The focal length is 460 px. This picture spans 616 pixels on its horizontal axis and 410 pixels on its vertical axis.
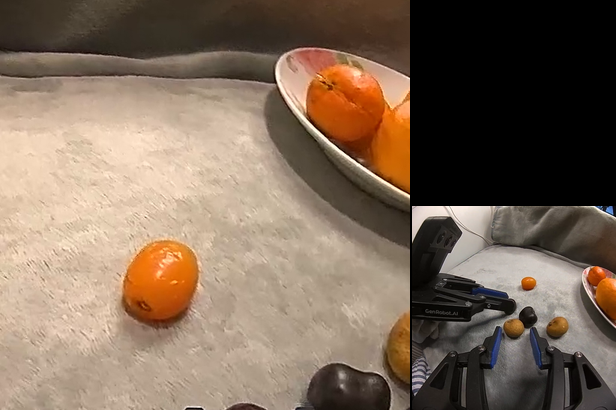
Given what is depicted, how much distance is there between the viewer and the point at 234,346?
0.15m

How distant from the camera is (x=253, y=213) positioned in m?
0.20

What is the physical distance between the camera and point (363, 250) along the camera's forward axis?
0.667 feet

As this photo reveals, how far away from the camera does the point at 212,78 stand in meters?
0.31

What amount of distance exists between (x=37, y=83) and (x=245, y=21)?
0.14 meters

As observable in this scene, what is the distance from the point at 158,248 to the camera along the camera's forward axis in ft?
0.49

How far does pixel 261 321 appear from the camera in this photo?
15.9 cm

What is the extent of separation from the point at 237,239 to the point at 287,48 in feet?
0.63

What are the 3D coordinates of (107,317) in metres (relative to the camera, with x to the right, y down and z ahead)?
(-0.033, 0.036, 0.145)

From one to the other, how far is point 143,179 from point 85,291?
0.07m

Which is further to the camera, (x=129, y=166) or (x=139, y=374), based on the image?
(x=129, y=166)

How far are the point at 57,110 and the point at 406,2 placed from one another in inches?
10.30

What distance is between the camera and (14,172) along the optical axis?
18.7 cm

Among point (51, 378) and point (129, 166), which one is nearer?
point (51, 378)

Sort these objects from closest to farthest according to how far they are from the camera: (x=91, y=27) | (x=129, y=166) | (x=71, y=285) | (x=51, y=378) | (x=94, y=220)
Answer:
(x=51, y=378), (x=71, y=285), (x=94, y=220), (x=129, y=166), (x=91, y=27)

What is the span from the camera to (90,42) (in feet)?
0.90

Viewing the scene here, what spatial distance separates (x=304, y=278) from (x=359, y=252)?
0.126 ft

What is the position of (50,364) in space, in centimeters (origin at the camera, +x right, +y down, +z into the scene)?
(-4.8, 4.6, 12.8)

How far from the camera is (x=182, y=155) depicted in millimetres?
222

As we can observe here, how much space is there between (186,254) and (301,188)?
0.312ft

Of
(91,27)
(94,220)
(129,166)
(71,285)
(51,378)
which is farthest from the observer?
(91,27)

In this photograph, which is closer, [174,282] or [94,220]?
[174,282]

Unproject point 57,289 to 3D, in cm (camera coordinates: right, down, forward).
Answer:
(-5.0, 2.7, 14.9)
